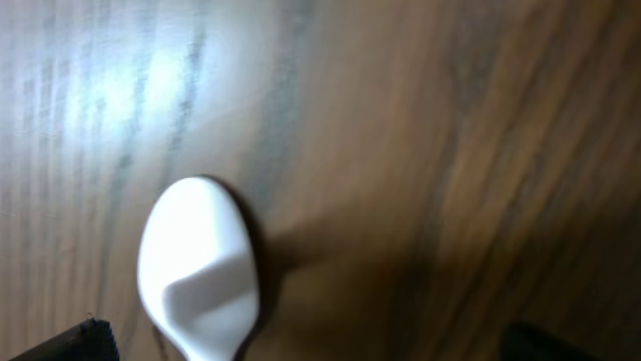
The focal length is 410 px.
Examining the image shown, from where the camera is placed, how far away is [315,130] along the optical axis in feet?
0.336

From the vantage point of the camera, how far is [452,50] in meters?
0.095

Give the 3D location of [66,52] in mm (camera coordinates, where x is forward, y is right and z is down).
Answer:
(103, -65, -33)

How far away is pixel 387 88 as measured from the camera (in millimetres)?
98

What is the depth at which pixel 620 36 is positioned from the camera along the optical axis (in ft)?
0.298

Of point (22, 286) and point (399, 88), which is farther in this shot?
point (22, 286)

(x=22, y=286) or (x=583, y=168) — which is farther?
(x=22, y=286)

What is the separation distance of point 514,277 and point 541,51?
0.055 m

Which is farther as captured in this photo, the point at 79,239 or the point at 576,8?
the point at 79,239

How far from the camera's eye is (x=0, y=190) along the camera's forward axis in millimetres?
116

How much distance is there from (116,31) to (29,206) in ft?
0.192

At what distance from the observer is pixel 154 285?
11.3cm

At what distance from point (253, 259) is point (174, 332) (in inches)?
1.31

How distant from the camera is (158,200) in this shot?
11.1 centimetres

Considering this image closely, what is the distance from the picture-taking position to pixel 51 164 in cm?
11.2

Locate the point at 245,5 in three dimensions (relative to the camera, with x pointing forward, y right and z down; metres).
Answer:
(0.097, -0.018, -0.040)

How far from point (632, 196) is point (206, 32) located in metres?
0.108

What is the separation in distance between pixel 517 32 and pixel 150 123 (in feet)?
0.295

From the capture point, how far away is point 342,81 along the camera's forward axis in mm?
99

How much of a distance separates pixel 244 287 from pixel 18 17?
91mm

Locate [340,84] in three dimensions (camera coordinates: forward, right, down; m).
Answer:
(0.099, 0.005, -0.023)
